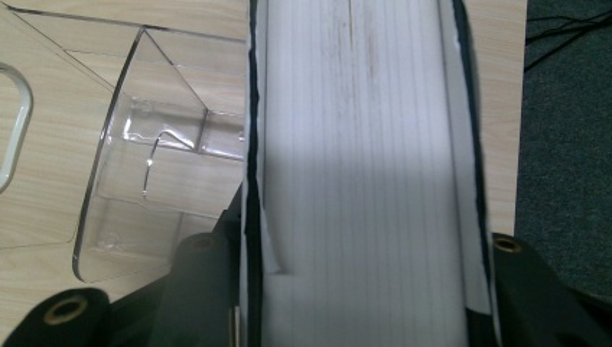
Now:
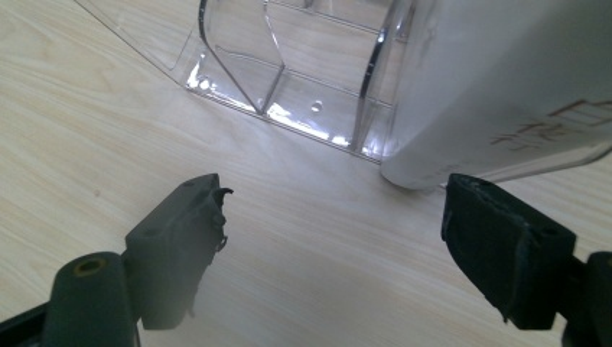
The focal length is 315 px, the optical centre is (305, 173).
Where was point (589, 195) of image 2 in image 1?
hidden
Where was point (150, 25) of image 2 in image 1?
[43, 189]
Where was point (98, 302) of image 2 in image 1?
on the gripper
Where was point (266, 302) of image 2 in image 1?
out of view
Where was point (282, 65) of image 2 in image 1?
[184, 206]
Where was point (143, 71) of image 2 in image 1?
[46, 238]
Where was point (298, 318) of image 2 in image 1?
out of view
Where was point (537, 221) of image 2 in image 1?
on the gripper
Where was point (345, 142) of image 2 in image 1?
hidden
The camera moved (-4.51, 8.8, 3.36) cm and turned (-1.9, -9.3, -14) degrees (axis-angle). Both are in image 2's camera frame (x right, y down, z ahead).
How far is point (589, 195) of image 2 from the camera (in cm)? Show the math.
Match in image 1: hidden, so can't triangulate
Estimated depth ≈ 21.9 cm
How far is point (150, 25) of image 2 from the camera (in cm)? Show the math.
Match in image 1: (43, 189)
Lens distortion: small
Corrected for the turn = (43, 189) rotated by (1.9, 9.3, 14) degrees = (124, 126)
Parallax in y = 126 - 25 = 101 px
Pixels from centre = 126 - 173 = -47 px
Depth = (focal length · move down - pixels from centre · move ahead) / parallax = (315 · 8.8 - (-47) · 3.36) / 101 = (2772 - (-157.92)) / 101 = 2929.92 / 101 = 29.0 cm
